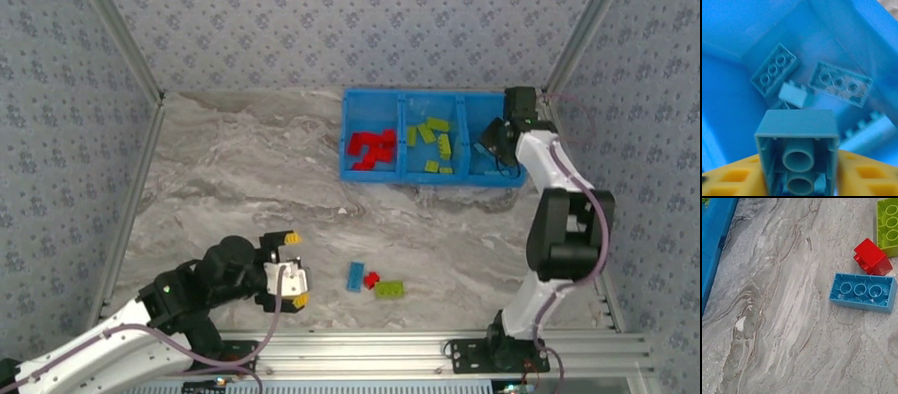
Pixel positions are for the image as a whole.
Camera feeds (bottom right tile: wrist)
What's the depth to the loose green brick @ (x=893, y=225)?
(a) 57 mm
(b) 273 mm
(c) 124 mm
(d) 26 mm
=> b
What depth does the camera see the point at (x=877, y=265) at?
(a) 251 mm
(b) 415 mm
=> a
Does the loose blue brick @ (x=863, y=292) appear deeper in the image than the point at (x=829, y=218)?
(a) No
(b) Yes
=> a
